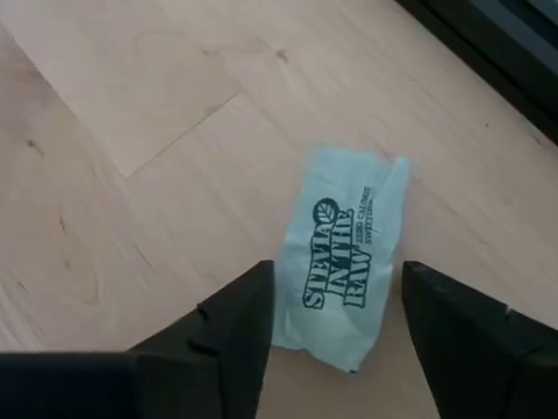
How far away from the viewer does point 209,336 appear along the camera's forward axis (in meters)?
0.063

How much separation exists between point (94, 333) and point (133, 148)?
0.177 feet

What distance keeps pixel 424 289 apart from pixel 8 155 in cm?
12.6

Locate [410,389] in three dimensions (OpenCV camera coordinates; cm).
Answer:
(3.5, 4.7, 9.6)

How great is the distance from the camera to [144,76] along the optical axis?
0.397ft

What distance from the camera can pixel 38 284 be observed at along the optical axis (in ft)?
0.359

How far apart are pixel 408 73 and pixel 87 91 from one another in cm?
10.1

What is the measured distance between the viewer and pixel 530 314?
97 mm

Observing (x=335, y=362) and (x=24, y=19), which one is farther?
(x=24, y=19)

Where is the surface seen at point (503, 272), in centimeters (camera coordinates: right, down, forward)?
(6.3, 1.8, 10.0)

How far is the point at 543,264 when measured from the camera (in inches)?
3.92

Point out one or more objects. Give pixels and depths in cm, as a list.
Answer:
- pale green Stevia packet (348,255): 10.2 cm

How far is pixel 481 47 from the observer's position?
0.358ft

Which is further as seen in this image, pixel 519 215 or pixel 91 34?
pixel 91 34

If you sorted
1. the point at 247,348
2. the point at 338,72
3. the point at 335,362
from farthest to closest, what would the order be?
the point at 338,72 > the point at 335,362 > the point at 247,348

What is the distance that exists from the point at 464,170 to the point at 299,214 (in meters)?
0.050

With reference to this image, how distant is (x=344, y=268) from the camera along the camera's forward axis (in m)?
0.101

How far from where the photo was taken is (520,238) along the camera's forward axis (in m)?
0.101
